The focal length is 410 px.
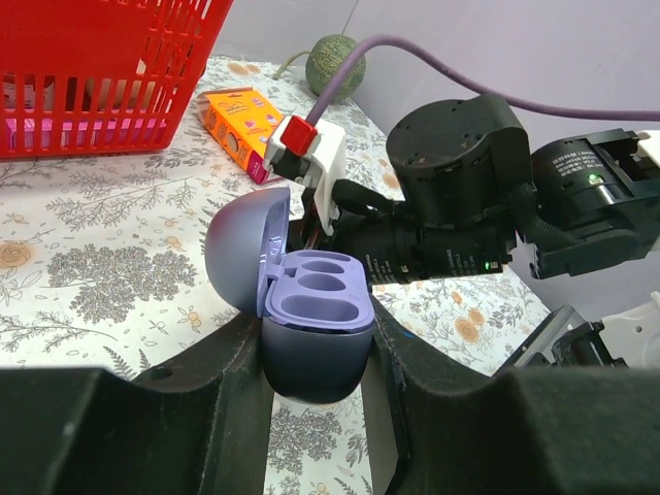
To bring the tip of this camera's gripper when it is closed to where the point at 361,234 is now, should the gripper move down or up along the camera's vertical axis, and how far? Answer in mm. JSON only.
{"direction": "up", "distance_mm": 30}

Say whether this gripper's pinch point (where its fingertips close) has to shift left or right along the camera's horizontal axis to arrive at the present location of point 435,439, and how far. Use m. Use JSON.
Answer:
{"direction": "right", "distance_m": 0.017}

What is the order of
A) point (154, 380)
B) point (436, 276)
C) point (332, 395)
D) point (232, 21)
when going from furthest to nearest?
point (232, 21) → point (436, 276) → point (332, 395) → point (154, 380)

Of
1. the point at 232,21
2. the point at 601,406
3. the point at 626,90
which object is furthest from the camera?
the point at 232,21

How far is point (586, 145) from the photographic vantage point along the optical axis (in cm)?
26.0

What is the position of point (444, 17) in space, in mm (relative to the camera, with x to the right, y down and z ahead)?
(232, -442, 756)

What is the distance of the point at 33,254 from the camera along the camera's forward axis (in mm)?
362

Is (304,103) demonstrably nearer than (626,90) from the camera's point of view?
No

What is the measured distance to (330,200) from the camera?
0.28 meters

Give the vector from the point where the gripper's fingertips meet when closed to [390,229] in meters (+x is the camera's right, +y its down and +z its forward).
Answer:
(0.049, -0.033, 0.130)

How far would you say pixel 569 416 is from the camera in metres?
0.03

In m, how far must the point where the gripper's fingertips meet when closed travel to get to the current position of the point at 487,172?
0.13

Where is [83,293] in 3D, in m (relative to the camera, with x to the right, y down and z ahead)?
(-0.214, 0.038, 0.360)

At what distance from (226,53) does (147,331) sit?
62.3 centimetres

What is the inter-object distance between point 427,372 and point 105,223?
1.384 feet

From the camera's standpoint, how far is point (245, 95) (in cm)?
62.1

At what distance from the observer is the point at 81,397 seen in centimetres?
3.5

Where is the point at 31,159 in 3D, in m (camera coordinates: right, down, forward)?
(-0.308, -0.098, 0.424)

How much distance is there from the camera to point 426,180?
0.712ft

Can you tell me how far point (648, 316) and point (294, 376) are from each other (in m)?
0.45

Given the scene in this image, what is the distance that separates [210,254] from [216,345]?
23 mm

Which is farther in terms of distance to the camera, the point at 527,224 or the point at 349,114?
the point at 349,114

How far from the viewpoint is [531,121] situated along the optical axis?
0.70m

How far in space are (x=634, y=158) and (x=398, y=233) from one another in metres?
0.15

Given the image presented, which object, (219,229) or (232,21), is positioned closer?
(219,229)

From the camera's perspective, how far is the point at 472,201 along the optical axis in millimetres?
228

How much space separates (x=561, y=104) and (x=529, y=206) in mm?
554
